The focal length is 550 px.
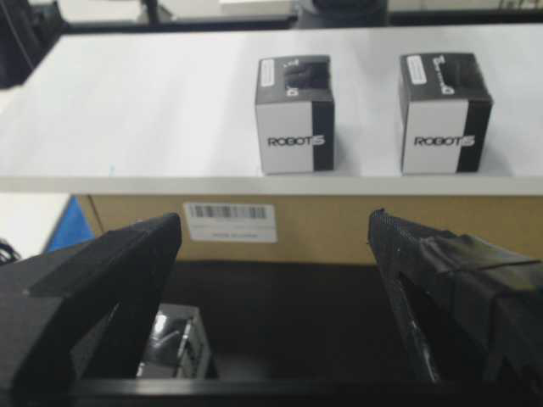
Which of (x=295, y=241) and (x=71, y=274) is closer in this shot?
(x=71, y=274)

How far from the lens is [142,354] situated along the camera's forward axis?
128mm

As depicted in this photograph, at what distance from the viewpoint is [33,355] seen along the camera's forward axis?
78 mm

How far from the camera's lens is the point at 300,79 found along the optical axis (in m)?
0.347

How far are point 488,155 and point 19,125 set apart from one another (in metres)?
0.350

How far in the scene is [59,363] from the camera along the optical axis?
0.285 feet

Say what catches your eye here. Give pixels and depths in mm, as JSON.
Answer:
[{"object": "barcode label", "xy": [230, 221], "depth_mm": 426}]

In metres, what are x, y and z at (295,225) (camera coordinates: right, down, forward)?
(0.021, 0.011, 0.422)

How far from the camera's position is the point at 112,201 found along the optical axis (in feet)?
1.389

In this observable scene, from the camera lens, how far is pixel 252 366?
0.378 meters

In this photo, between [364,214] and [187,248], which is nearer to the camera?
[364,214]

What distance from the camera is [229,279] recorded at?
17.38 inches

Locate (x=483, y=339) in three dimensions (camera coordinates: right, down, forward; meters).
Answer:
(0.037, 0.022, 0.096)

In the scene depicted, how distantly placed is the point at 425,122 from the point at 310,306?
16.4 cm

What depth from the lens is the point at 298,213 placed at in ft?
1.355

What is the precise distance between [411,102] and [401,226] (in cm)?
20.1

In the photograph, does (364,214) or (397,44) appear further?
(397,44)
